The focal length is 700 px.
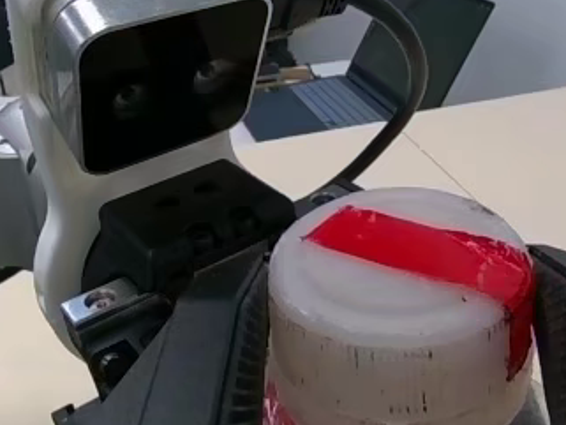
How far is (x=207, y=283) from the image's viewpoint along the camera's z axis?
0.087 m

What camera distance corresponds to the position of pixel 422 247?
0.306 feet

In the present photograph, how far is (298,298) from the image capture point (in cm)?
9.0

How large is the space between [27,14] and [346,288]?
0.245ft

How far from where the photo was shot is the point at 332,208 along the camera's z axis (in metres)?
0.107

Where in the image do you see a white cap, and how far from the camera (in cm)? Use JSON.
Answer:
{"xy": [401, 309], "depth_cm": 8.5}

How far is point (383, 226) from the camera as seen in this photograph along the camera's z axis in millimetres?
97

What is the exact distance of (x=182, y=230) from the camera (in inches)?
5.78

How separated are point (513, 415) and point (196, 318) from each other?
47 mm

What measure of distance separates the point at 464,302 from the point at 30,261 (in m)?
0.168

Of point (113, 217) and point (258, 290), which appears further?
point (113, 217)

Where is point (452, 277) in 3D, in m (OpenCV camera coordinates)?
(0.022, 0.009, 0.089)

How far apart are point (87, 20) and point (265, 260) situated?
0.051 metres

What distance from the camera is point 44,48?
4.84 inches

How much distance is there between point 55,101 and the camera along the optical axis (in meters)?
0.129

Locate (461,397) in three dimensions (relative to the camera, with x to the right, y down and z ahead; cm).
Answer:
(2.2, 2.4, 8.6)

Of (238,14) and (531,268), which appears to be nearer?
(531,268)

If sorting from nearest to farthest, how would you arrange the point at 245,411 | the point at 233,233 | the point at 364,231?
the point at 245,411 → the point at 364,231 → the point at 233,233
